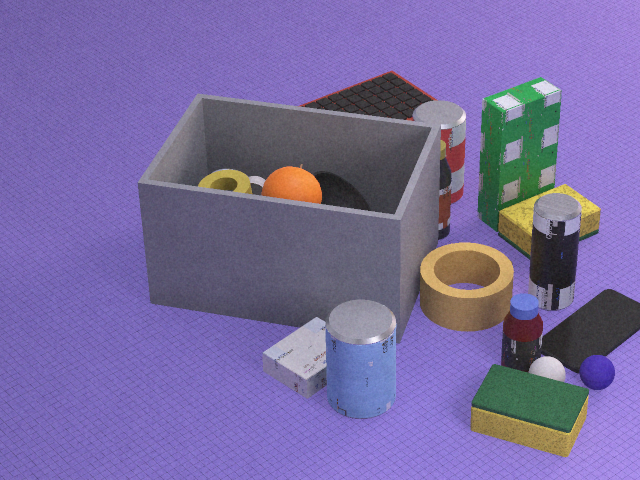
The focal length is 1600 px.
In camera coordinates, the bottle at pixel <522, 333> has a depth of 1.71 m.
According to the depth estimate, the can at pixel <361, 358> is 1.65 m from the camera.
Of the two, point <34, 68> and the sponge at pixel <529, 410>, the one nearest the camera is the sponge at pixel <529, 410>.
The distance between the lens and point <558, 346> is 1.78 m.
